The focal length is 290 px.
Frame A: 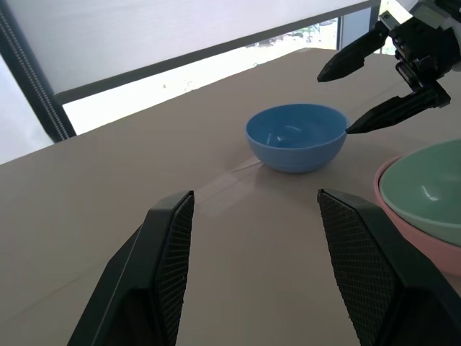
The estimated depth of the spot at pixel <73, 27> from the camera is six hundred eighty-two millimetres.
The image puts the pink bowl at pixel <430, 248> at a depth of two hundred eight millimetres.
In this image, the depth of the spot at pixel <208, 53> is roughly eight hundred eighty-nine millimetres.
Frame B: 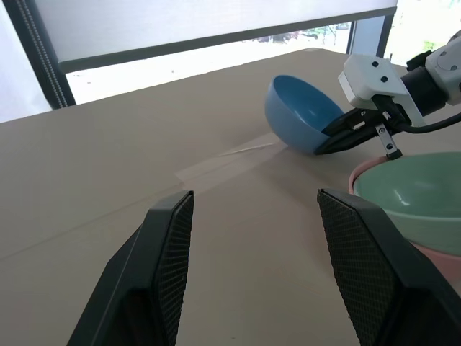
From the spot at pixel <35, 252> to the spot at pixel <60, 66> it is six hundred four millimetres.
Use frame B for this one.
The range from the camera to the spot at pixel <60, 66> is seven hundred fifteen millimetres.
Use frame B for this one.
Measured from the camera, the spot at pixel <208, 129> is four hundred eighty-one millimetres away.
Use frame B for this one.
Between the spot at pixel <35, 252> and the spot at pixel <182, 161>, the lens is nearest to the spot at pixel <35, 252>.
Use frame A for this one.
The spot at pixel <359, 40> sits two hundred ninety-nine millimetres from the camera.
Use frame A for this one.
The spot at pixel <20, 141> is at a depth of six hundred eighty-seven millimetres.
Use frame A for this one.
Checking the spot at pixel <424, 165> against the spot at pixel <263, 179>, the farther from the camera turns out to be the spot at pixel <263, 179>.
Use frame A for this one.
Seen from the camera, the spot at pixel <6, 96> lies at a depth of six hundred forty-four millimetres.
